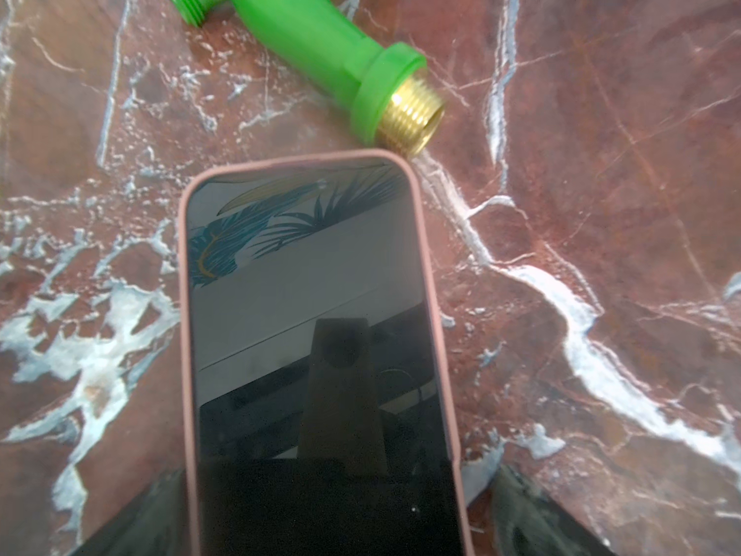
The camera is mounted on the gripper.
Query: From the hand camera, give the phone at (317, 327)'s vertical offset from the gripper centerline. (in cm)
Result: 3.5cm up
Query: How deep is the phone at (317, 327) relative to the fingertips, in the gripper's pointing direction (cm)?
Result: 2.1cm
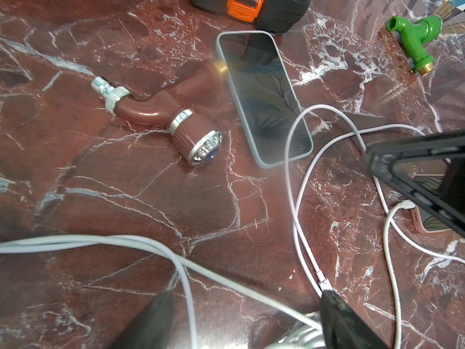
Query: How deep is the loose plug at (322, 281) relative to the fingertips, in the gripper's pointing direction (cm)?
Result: 8.0cm
